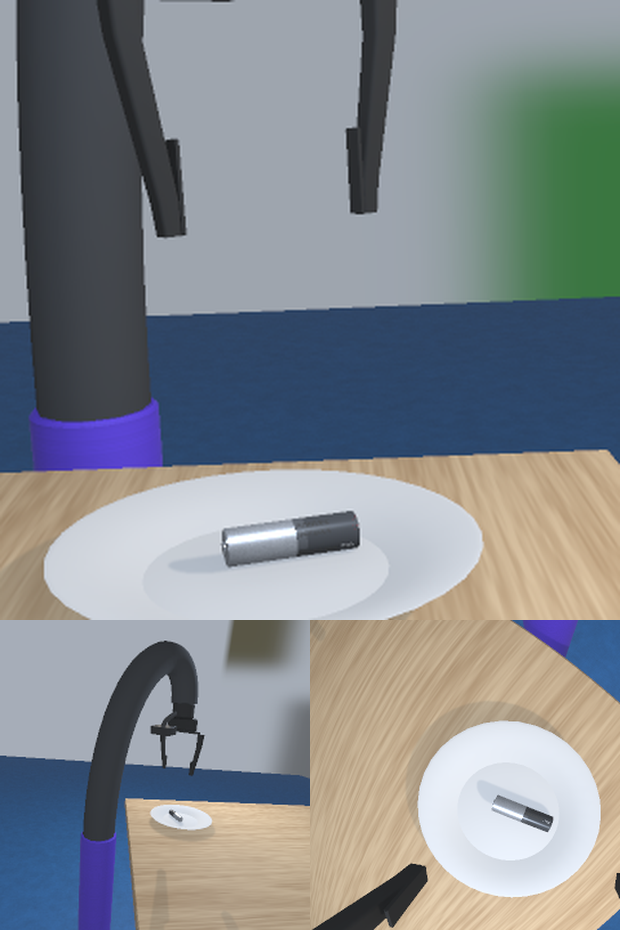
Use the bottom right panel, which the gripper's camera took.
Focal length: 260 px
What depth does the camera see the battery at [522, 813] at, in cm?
The depth is 26.0cm.
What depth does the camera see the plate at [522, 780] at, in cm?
The depth is 27.2cm.
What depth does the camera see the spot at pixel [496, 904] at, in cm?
The depth is 31.3cm.
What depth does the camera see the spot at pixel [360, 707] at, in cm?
The depth is 32.2cm.
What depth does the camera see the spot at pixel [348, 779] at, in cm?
The depth is 34.5cm.
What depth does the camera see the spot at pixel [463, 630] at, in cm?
The depth is 26.9cm.
